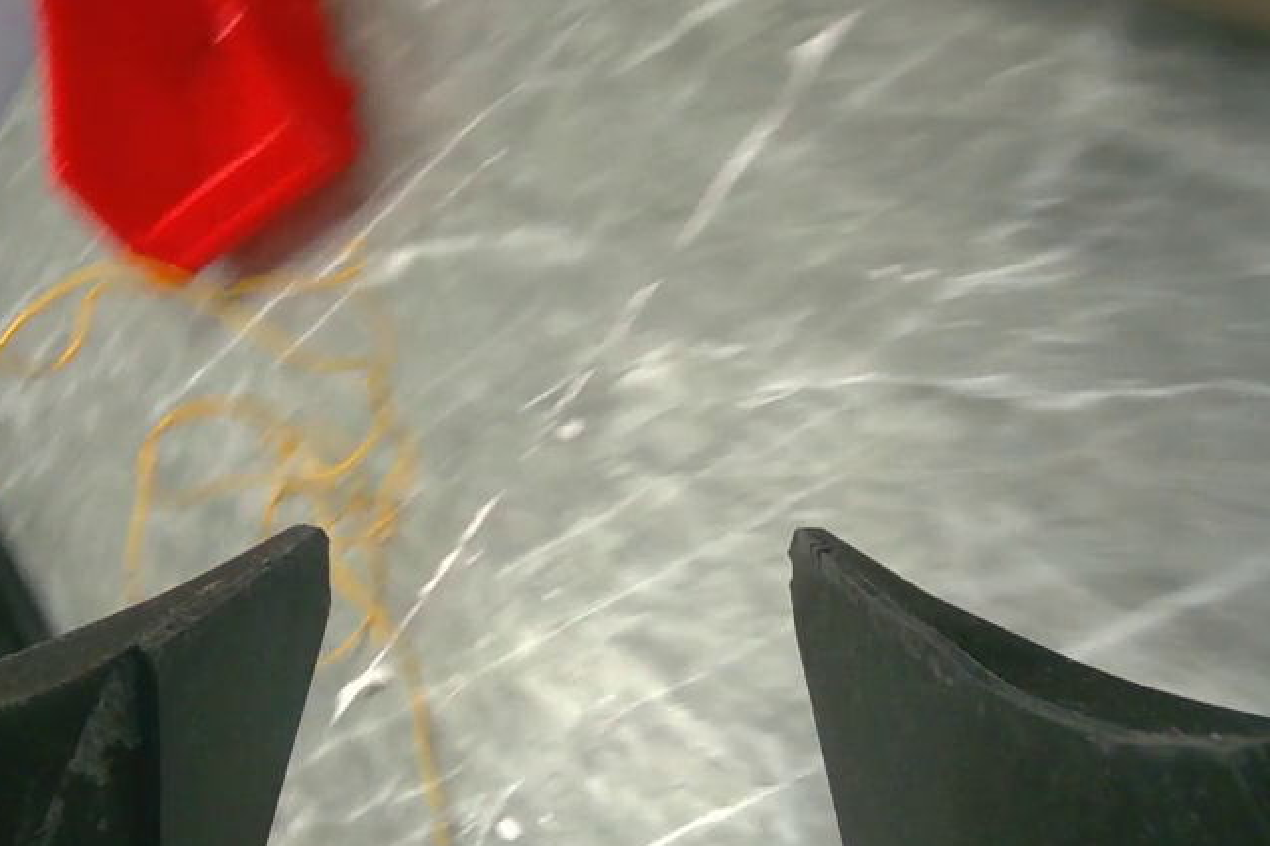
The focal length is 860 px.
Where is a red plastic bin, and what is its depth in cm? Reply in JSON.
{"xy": [203, 104], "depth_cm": 47.1}
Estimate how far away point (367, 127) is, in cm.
40.7
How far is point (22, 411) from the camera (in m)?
0.49
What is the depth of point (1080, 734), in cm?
6.2
